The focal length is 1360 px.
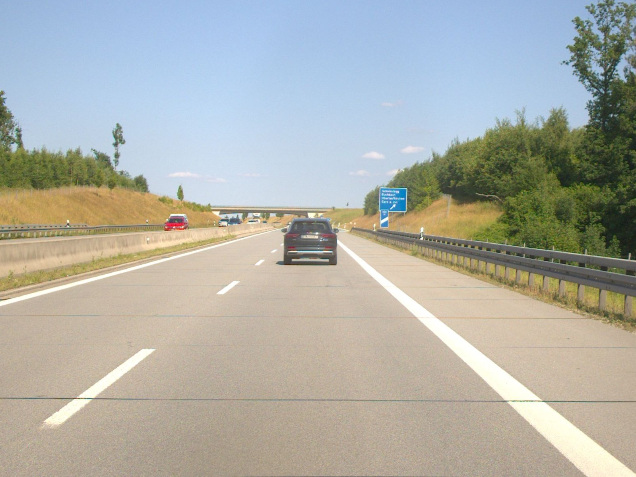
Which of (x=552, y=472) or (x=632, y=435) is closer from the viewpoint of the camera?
(x=552, y=472)

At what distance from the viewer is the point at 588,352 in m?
15.8

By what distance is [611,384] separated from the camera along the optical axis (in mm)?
12730

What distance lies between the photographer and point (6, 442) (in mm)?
9311

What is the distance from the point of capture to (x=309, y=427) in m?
10.1

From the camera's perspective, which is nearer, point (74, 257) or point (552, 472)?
point (552, 472)

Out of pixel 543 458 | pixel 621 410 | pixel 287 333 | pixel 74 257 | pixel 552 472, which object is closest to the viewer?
pixel 552 472

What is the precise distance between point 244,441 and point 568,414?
2858 millimetres

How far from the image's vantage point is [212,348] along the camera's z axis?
16055 mm

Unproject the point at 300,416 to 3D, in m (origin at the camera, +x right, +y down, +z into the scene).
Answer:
(-0.14, 1.39, 10.74)

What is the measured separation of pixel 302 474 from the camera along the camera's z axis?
26.9ft

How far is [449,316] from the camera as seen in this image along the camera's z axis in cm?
2152

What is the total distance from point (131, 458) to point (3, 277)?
73.5 ft

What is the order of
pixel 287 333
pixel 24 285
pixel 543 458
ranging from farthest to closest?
pixel 24 285, pixel 287 333, pixel 543 458

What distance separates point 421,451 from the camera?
9036 mm

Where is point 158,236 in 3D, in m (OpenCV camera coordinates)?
(-7.06, -0.09, 60.24)

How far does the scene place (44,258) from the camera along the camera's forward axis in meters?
35.6

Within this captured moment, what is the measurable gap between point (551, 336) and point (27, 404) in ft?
28.3

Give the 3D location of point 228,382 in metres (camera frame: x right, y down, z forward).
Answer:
(-0.83, 1.33, 12.70)

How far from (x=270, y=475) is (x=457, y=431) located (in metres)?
2.13

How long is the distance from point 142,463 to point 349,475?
1334mm

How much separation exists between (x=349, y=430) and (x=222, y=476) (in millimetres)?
1980

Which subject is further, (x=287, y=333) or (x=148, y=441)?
(x=287, y=333)
